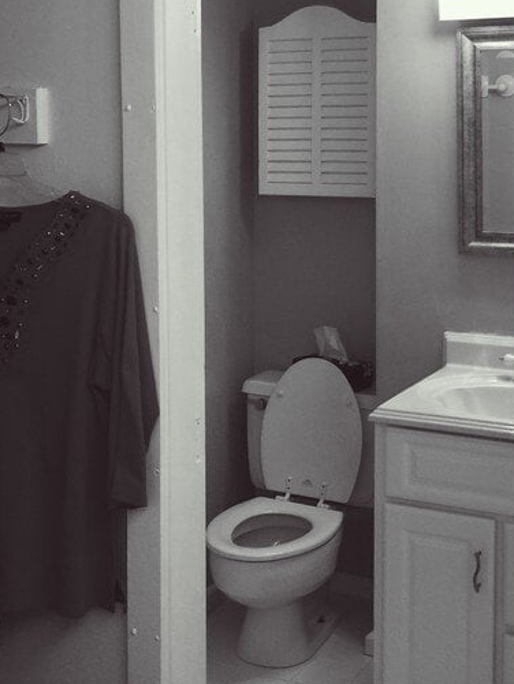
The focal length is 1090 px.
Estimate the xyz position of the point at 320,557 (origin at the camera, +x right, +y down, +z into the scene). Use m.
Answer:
(0.19, 0.64, 3.33)

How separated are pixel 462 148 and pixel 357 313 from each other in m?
0.80

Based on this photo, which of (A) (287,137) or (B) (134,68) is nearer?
(B) (134,68)

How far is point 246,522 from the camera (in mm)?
3548

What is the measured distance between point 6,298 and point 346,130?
1.89 metres

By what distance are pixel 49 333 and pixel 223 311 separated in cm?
194

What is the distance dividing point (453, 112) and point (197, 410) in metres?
1.63

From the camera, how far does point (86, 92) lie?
5.95 ft

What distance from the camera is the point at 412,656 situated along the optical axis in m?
2.93

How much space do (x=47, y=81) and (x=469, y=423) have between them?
1392 millimetres

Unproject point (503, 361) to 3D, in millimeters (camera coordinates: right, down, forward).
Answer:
(722, 56, 3163)

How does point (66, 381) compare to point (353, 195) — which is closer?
point (66, 381)

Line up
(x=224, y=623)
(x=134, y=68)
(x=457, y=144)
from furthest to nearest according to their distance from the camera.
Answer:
(x=224, y=623) > (x=457, y=144) > (x=134, y=68)

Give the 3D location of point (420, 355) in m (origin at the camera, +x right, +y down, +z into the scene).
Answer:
(0.50, 0.04, 3.34)

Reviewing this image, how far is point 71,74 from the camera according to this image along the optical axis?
182 centimetres

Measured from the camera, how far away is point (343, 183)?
356 centimetres

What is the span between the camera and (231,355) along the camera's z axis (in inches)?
151

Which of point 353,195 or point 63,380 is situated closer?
point 63,380

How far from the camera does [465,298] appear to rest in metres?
3.24

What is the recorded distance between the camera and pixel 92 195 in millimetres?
1845

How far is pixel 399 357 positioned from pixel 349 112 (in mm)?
811

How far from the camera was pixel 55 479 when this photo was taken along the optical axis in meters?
1.88

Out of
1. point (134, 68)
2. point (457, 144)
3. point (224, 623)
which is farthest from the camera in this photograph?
point (224, 623)
